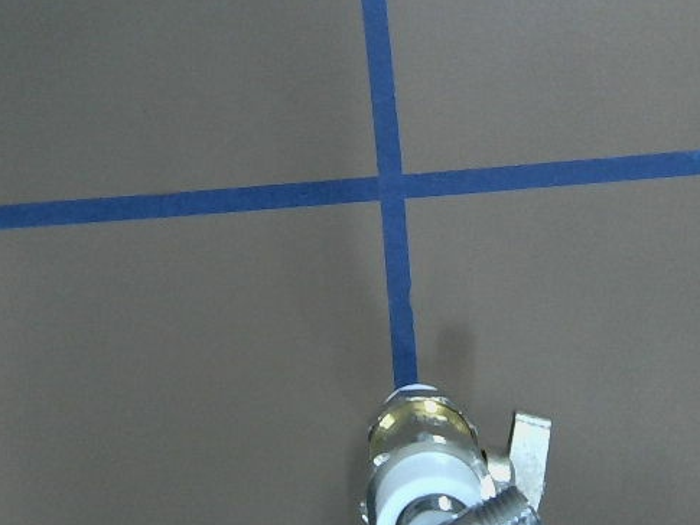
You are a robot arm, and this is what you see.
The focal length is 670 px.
Question: Say the depth of the spot at pixel column 412, row 393. Measure in cm. Leave out the unit.
Answer: 27

Question: How far away from the viewer does the spot at pixel column 280, row 511 sit? Measure in cm. Leave out the unit.
Answer: 29

Question: Quick one: depth of the spot at pixel column 308, row 279? Measure in cm. Leave out the unit.
Answer: 28

Question: More than 13 centimetres between the camera and the spot at pixel column 645, row 143? (yes/no)
Answer: yes

Question: depth of the spot at pixel column 397, row 39
Measure in cm. Leave out the unit.
Answer: 27

Question: Distance between the spot at pixel column 308, row 279 and the spot at pixel column 279, row 465 please
Measure in cm. Leave out the unit.
Answer: 8

